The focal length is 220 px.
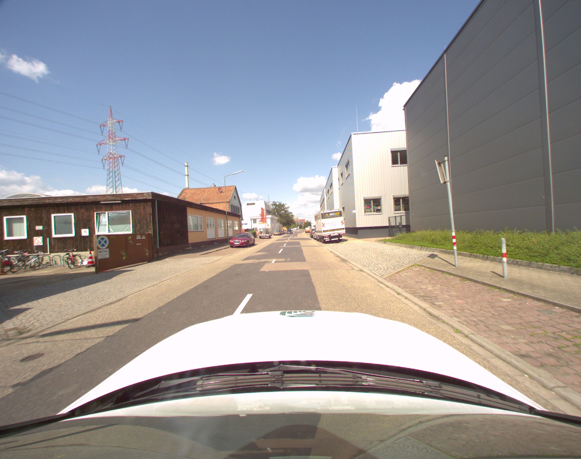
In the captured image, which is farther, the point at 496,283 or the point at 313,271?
the point at 313,271

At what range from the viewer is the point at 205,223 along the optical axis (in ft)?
70.1

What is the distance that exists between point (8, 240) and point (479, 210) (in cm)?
2661

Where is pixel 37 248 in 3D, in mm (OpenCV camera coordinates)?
(-15717, 1225, 13303)

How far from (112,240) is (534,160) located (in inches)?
704

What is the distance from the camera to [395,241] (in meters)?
14.3

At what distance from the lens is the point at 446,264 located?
278 inches

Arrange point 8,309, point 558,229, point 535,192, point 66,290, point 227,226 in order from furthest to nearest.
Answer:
1. point 227,226
2. point 535,192
3. point 558,229
4. point 66,290
5. point 8,309

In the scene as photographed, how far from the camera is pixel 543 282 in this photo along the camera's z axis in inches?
182

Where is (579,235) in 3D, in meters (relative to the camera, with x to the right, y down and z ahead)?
(8.17, 0.21, 6.23)

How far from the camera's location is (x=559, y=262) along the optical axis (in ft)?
17.4

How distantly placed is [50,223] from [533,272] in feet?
73.3

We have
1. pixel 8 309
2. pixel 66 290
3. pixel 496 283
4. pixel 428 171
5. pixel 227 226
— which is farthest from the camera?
pixel 227 226

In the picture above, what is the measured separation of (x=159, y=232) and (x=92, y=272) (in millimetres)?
4304

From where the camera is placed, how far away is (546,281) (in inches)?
181

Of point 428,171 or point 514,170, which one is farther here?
point 428,171

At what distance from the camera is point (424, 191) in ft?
50.3

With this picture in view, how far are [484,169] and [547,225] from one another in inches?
144

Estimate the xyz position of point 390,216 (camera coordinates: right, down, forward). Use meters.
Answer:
(9.98, -1.19, 22.55)

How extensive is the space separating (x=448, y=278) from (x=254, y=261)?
7.97 meters

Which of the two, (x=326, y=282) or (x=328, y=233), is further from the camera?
(x=328, y=233)

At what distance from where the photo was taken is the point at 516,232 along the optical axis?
8421mm

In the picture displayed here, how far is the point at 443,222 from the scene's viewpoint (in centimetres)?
1329
